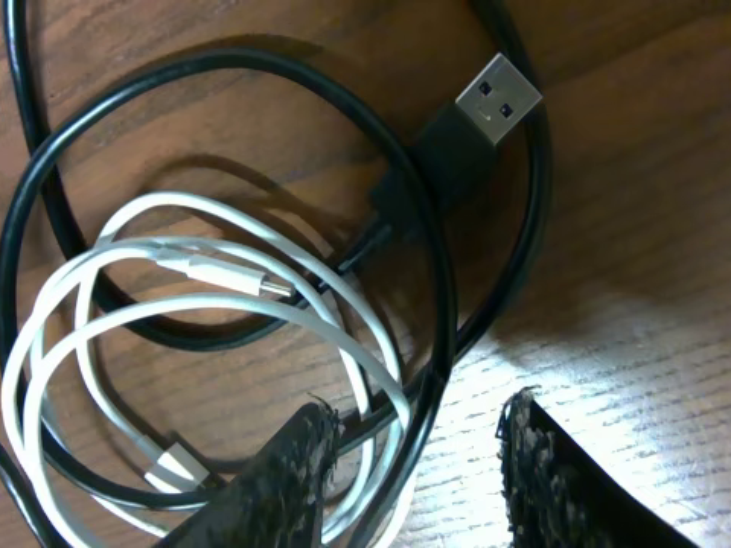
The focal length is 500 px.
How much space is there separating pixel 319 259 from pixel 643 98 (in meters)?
0.075

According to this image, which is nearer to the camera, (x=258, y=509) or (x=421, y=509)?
(x=258, y=509)

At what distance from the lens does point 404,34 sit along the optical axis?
0.339 ft

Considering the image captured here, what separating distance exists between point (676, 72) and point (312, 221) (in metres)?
0.083

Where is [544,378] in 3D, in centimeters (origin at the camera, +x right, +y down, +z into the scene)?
(4.2, 2.4, 11.2)

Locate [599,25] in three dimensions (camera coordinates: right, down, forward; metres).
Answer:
(0.046, -0.049, 0.092)

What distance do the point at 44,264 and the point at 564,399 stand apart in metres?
0.144

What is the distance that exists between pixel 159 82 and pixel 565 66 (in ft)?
0.303

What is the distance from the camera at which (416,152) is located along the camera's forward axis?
0.100 metres

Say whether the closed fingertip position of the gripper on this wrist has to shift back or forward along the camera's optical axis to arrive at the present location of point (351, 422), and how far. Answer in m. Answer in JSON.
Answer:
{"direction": "forward", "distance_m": 0.034}

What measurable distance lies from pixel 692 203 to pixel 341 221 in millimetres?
75

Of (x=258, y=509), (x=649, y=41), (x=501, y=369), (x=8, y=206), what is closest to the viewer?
(x=258, y=509)

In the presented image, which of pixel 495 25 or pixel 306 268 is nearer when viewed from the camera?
pixel 495 25

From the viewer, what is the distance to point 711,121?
0.296ft

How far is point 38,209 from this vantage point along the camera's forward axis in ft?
0.465

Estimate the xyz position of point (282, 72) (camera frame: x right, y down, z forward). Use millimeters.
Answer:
(-18, -44, 109)

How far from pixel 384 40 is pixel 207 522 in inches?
3.70

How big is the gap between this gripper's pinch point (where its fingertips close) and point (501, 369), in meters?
0.033

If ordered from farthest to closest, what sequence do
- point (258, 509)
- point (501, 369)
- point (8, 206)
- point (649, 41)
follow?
point (8, 206) > point (501, 369) > point (649, 41) > point (258, 509)

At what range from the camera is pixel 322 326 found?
104 millimetres

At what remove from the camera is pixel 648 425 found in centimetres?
10.7

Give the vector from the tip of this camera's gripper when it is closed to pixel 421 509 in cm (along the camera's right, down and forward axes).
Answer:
(0.7, 2.8, 3.5)

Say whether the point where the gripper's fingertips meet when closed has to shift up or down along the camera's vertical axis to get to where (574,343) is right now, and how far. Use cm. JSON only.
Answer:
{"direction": "up", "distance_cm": 1.9}

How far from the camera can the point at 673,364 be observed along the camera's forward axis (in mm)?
102

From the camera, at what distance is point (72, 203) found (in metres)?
0.138

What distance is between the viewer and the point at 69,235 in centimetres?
13.8

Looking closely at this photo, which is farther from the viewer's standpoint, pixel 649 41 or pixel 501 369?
pixel 501 369
